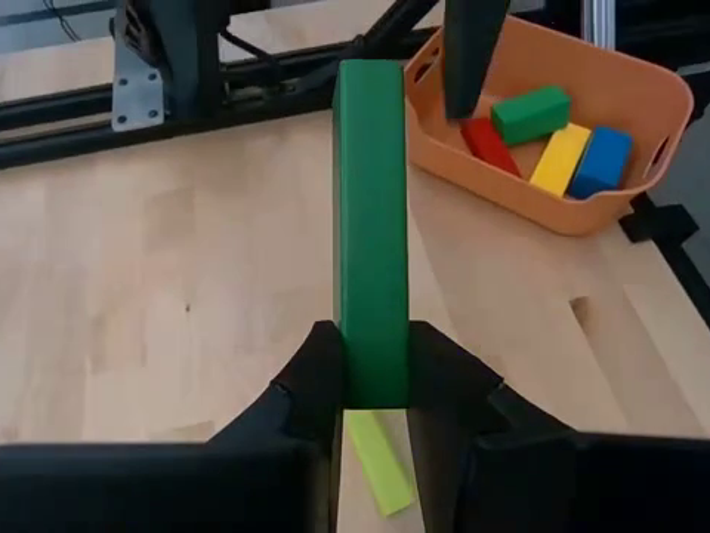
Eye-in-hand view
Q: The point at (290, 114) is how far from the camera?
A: about 48.4 cm
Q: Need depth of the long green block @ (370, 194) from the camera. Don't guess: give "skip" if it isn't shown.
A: about 10.4 cm
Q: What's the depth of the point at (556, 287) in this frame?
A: about 39.4 cm
